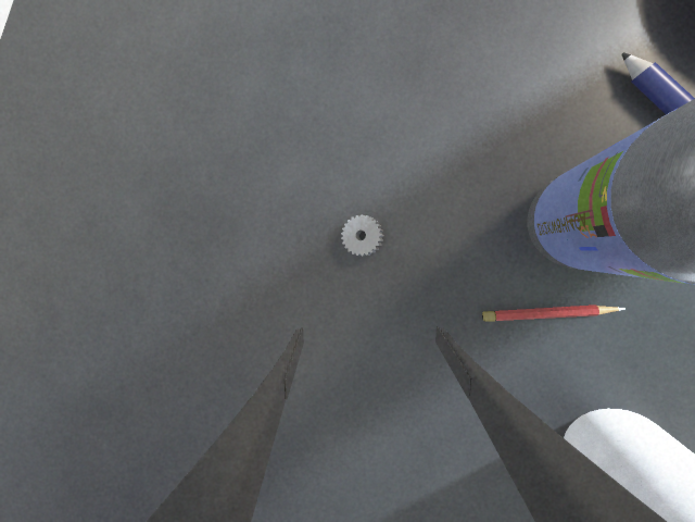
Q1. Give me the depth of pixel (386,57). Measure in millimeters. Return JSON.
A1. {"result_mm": 234}

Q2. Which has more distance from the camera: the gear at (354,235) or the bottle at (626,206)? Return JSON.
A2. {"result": "gear"}

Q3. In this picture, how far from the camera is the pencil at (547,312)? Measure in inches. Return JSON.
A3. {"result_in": 8.0}

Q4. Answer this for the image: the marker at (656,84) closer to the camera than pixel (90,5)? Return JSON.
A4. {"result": true}

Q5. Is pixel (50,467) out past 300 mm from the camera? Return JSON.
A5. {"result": true}

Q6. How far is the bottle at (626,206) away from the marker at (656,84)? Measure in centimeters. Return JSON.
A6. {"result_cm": 14.6}

